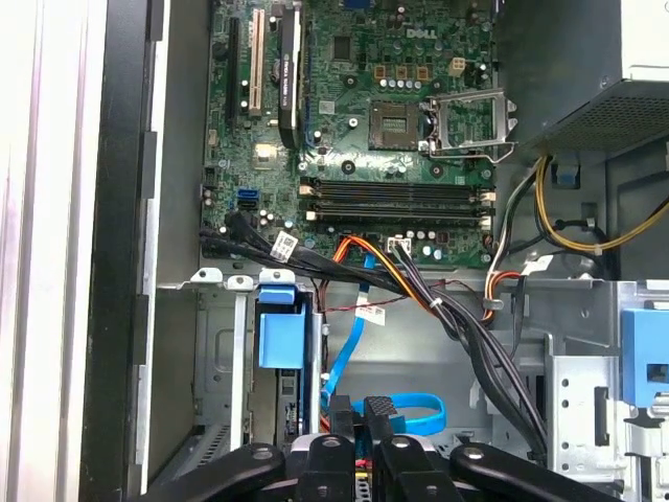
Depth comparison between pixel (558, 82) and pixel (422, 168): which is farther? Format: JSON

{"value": "pixel (422, 168)"}

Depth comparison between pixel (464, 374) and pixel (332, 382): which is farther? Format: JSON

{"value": "pixel (464, 374)"}

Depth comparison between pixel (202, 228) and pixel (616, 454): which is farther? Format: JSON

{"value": "pixel (202, 228)"}

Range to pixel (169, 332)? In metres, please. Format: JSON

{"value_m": 0.283}

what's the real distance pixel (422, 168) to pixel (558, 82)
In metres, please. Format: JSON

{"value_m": 0.116}

